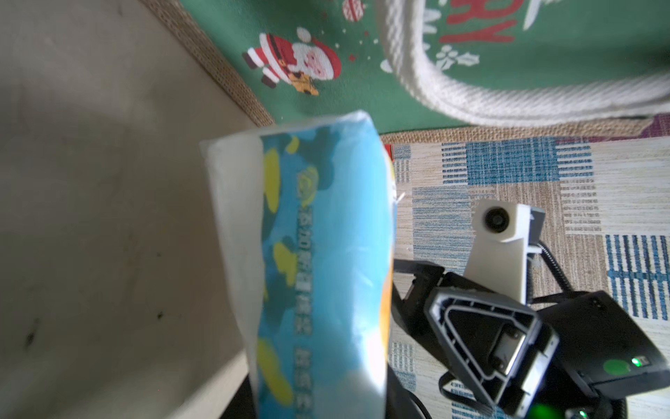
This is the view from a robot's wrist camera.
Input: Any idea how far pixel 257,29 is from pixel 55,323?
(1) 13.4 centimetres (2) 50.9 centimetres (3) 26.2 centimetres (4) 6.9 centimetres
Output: 1
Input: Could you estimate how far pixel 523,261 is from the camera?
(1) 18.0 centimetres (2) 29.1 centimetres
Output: 1
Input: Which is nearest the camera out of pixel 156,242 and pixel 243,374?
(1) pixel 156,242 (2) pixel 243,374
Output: 1
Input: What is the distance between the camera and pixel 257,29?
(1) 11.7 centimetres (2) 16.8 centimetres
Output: 1
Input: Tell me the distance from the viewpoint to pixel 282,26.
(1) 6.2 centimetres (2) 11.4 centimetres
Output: 2
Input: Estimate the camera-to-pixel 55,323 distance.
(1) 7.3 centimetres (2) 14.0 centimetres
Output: 1
